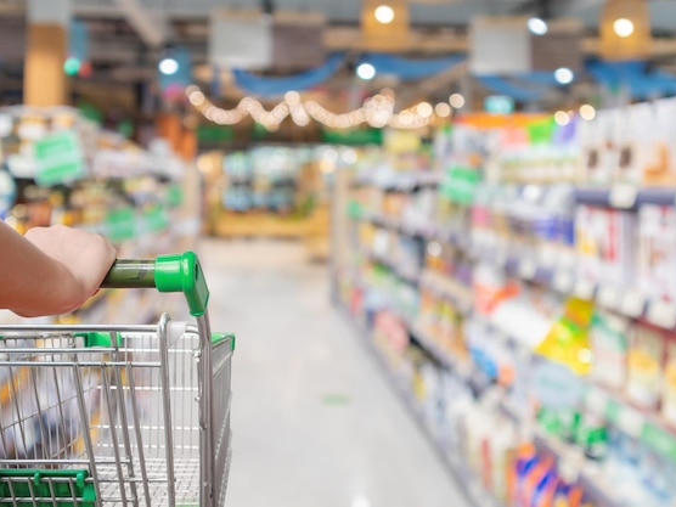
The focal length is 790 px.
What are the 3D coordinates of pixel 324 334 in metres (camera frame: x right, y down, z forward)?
(-0.15, 0.88, 8.53)

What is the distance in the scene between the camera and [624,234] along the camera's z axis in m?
2.70

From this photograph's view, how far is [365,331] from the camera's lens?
8031mm

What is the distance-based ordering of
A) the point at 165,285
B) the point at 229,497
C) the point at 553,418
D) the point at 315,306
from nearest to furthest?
the point at 165,285, the point at 229,497, the point at 553,418, the point at 315,306

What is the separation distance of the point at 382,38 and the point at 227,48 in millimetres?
1691

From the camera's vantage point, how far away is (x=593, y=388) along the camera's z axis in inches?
108

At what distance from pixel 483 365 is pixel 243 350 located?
12.4ft

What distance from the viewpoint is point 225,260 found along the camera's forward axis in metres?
16.7

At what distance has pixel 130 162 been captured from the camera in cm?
710

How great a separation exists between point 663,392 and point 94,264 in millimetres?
1992

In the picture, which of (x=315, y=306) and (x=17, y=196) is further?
(x=315, y=306)

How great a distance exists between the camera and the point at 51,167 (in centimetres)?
434

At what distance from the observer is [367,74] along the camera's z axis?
33.6ft

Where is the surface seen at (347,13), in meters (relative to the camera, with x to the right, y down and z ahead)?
(0.14, -3.65, 12.08)

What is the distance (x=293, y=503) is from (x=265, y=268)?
11.6m

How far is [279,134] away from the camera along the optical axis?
78.6 feet

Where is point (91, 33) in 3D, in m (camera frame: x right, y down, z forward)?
(-4.29, -3.83, 13.69)

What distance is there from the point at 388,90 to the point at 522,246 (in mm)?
14675

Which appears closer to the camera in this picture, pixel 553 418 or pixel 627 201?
pixel 627 201

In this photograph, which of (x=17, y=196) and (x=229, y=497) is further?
(x=17, y=196)

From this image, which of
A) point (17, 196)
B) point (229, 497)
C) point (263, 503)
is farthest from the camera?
point (17, 196)

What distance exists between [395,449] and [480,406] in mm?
702

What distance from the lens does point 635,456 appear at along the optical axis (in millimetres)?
2655
